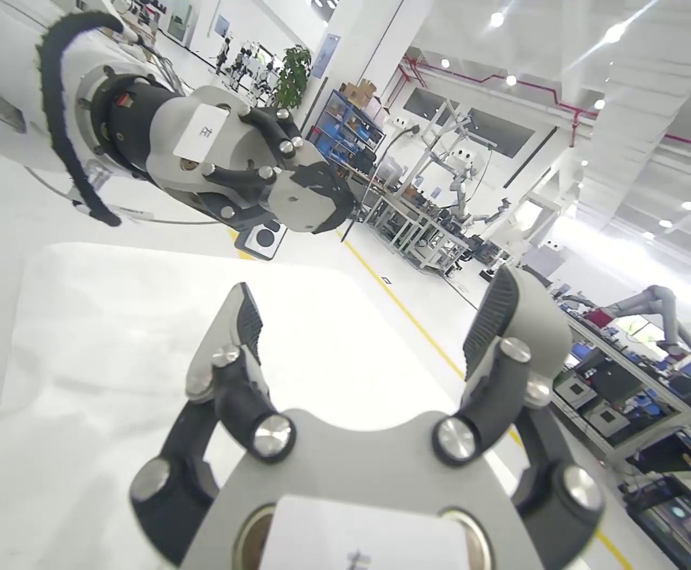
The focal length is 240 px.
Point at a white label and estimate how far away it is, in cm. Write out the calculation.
Location: (205, 125)
Edges: (187, 125), (214, 140)
Size in pixels = √((214 − 187)² + (140 − 125)²) = 31 px
Physical size ≈ 2.0 cm
Depth = focal length × physical size / size in pixels = 240 × 2.0 / 31 = 15.5 cm
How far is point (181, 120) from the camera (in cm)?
14.8
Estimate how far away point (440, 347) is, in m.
2.318
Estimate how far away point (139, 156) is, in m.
0.152
